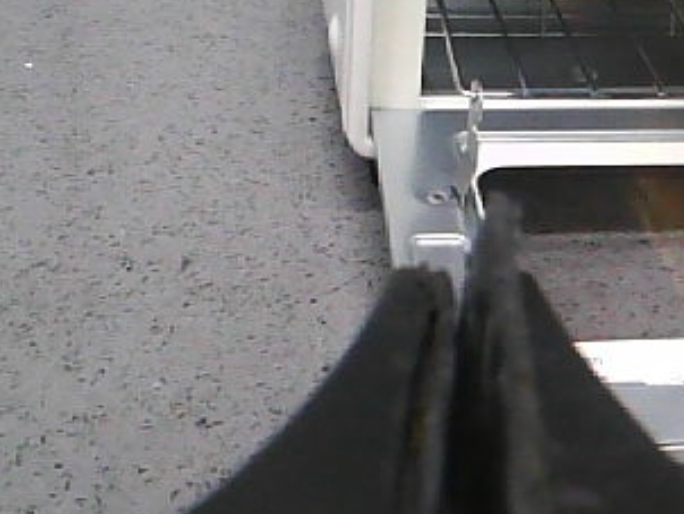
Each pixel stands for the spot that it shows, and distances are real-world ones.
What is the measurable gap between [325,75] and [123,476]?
245 mm

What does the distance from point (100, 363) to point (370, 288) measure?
0.089 metres

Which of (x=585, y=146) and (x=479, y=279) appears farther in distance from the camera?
(x=585, y=146)

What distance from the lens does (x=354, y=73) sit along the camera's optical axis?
389mm

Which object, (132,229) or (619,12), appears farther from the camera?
(619,12)

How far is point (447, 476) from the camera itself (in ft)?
0.326

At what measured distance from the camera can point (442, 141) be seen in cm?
38.7

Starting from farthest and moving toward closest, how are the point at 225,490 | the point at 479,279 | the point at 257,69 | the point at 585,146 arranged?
the point at 257,69
the point at 585,146
the point at 479,279
the point at 225,490

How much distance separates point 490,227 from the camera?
0.423 feet

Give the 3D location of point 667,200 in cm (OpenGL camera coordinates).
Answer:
(12.8, 2.1, -42.9)

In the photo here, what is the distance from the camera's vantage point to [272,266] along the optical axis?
39.6 cm

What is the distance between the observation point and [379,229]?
16.34 inches

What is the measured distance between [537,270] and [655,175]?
3.40 inches

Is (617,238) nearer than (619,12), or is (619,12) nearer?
(617,238)

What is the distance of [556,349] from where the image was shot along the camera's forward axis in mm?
99

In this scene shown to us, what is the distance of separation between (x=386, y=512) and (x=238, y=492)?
0.034ft

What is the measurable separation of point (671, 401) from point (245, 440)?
11.9cm

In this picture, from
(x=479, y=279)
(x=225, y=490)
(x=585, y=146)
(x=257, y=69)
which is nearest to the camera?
(x=225, y=490)

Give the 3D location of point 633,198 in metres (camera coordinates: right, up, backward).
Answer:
(0.114, 0.022, -0.430)

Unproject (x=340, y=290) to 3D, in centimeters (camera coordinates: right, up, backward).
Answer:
(0.0, -1.1, -38.5)

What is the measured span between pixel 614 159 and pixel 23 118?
0.245 meters

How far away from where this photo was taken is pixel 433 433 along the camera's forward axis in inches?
3.72

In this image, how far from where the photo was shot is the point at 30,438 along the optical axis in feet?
1.089
